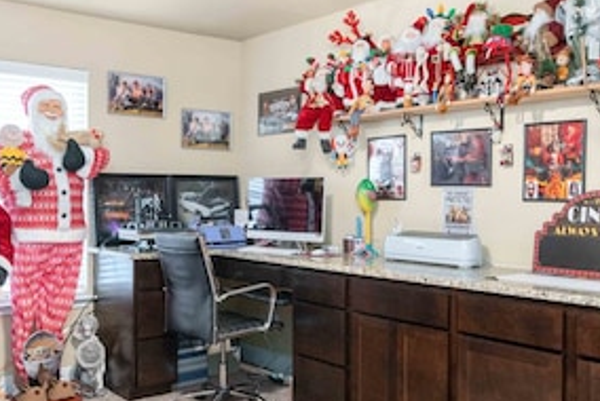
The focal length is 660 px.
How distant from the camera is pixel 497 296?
8.34 feet

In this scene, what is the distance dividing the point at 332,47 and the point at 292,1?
0.40 metres

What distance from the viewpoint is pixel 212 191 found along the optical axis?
4364 mm

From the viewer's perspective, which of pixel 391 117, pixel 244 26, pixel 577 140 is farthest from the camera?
pixel 244 26

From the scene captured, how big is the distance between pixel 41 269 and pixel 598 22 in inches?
116

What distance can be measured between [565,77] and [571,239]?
2.25 feet

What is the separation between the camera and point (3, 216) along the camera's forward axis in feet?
11.2

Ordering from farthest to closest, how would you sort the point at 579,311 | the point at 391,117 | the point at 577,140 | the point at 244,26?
the point at 244,26 > the point at 391,117 > the point at 577,140 > the point at 579,311

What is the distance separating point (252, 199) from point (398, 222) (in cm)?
90

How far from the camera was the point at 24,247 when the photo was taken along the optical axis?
11.6 ft

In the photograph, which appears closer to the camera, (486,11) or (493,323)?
(493,323)

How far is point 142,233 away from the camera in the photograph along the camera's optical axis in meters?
3.79

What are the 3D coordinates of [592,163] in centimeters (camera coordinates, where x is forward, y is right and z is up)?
(289, 124, 16)

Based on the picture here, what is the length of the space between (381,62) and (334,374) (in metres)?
1.64

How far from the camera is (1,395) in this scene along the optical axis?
3.33 m

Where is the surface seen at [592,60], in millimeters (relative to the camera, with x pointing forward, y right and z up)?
(2738, 1175, 569)

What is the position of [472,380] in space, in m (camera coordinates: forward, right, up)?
(2.64, 0.67, -0.70)

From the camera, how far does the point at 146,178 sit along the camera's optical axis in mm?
4134

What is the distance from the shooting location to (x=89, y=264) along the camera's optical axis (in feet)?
13.3

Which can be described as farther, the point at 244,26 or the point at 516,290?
the point at 244,26

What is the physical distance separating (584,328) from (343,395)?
1.23 meters

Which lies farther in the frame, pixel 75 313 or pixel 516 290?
pixel 75 313

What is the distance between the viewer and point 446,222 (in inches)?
136
